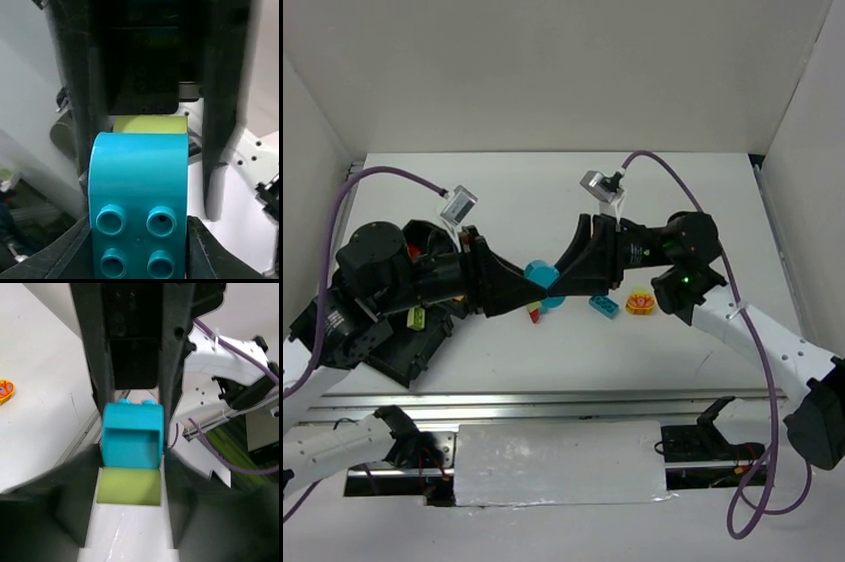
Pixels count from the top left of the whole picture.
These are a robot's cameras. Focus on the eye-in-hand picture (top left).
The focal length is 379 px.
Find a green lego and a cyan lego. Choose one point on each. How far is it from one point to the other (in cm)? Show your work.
Green lego: pixel (150, 123), depth ≈ 16.6 cm
Cyan lego: pixel (139, 217), depth ≈ 12.1 cm
Difference in the image plane ≈ 3.6 cm
Depth difference = 16.6 - 12.1 = 4.5 cm
Total distance = sqrt(difference in the image plane^2 + depth difference^2) = sqrt(3.6^2 + 4.5^2) = 5.8 cm
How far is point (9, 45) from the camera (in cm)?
268.8
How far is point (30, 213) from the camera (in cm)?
288.6
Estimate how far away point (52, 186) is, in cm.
297.9
